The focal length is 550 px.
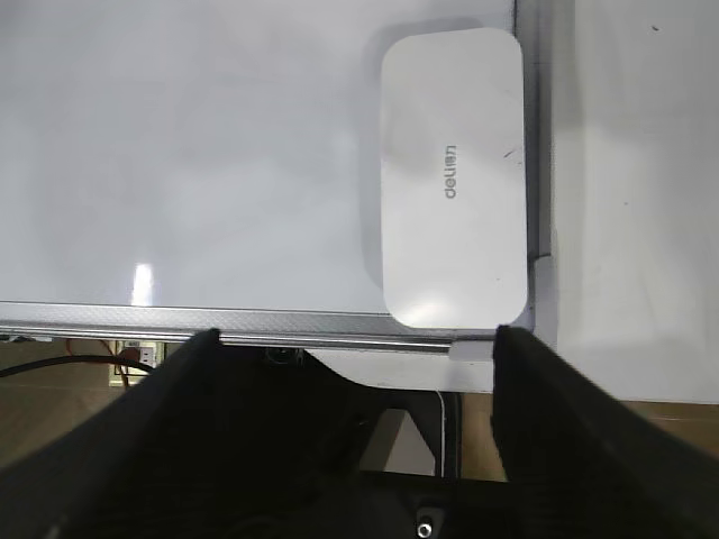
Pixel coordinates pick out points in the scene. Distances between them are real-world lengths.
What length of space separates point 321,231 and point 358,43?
0.320 feet

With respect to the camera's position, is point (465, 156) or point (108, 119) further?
point (108, 119)

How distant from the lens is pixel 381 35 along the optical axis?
0.914 ft

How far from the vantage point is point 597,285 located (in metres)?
0.261

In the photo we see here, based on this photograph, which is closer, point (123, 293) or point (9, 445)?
point (123, 293)

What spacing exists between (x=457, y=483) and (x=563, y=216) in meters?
0.142

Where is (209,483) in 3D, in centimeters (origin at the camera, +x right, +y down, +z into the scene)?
(-3.0, 4.6, 11.0)

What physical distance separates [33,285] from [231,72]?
6.34 inches

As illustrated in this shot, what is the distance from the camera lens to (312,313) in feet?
0.901

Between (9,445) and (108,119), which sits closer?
(108,119)

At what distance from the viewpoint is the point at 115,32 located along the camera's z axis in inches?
12.12

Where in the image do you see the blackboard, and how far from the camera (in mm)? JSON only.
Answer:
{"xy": [192, 147], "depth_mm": 294}

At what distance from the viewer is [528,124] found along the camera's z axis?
0.262 m

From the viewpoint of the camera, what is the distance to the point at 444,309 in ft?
0.770

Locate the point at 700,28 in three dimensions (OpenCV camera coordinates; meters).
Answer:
(0.156, -0.102, 0.257)

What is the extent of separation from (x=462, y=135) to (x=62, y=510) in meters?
0.203

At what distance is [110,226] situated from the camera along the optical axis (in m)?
0.300

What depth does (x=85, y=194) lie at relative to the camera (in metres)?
0.305
